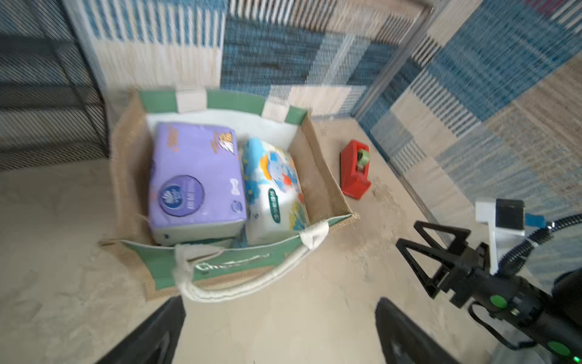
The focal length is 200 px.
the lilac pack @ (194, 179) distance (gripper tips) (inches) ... 7.2
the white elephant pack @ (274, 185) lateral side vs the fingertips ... left
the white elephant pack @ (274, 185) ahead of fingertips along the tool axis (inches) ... 7.7
